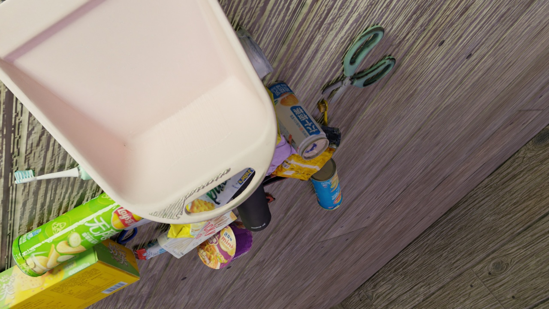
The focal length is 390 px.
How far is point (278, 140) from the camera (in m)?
0.564
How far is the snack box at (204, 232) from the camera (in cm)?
83.4
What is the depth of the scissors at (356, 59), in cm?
74.2
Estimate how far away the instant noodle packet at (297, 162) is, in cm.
85.4
